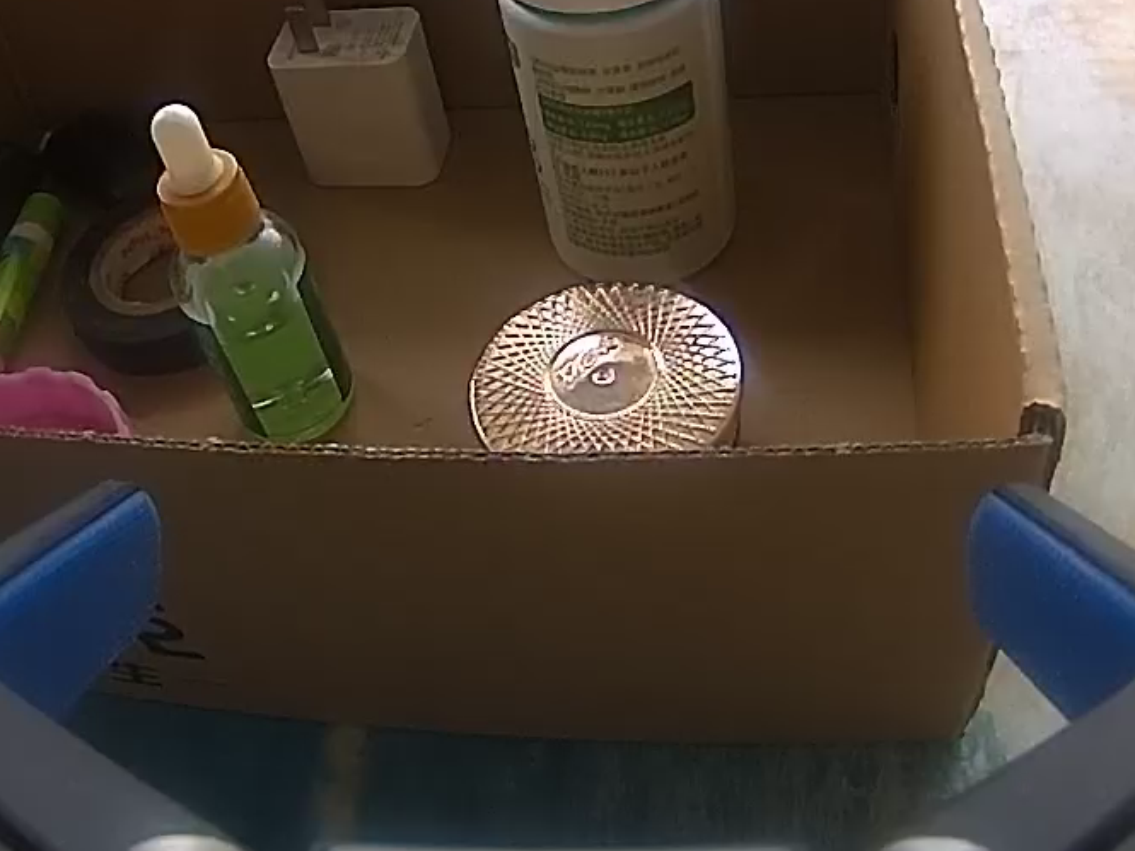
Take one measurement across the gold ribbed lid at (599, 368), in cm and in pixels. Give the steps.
Real span: about 6.4 cm
Endpoints: (477, 368), (739, 368)
Apparent span = 739 - 477 = 262 px
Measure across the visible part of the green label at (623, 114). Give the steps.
Real span: about 4.1 cm
Endpoints: (543, 119), (693, 111)
Apparent span = sqrt((693 - 543)^2 + (119 - 111)^2) = 150 px
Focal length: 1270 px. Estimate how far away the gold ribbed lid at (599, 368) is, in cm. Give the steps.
Distance = focal length * real span / apparent span = 1270 * 6.4 / 262 = 31.0 cm
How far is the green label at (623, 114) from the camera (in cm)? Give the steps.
Distance = focal length * real span / apparent span = 1270 * 4.1 / 150 = 34.7 cm
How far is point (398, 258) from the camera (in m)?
0.40
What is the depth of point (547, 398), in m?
0.30
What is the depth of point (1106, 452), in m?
0.31
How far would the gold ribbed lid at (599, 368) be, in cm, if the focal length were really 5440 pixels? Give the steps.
Distance = focal length * real span / apparent span = 5440 * 6.4 / 262 = 132.9 cm
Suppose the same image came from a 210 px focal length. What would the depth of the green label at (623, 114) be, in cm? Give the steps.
Distance = focal length * real span / apparent span = 210 * 4.1 / 150 = 5.7 cm
